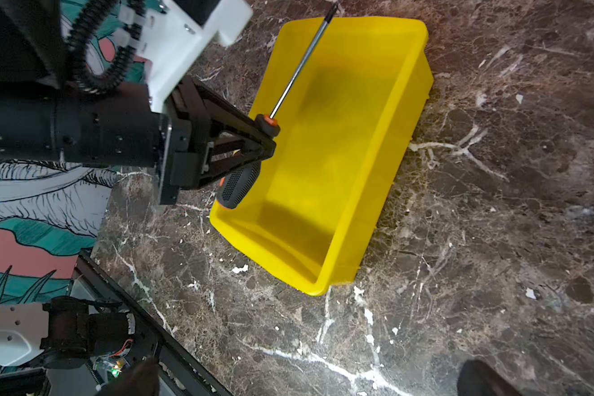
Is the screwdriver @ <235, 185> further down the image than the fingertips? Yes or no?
No.
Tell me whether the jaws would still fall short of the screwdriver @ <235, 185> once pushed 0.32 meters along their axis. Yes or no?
No.
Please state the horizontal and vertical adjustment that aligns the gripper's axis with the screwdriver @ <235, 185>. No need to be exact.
It's 6 centimeters to the left and 3 centimeters down in the gripper's frame.
